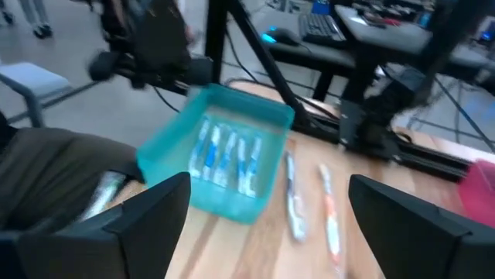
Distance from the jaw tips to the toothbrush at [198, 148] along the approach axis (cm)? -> About 31 centimeters
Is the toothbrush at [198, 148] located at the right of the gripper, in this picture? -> No
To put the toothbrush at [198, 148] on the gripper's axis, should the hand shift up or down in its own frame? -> Down
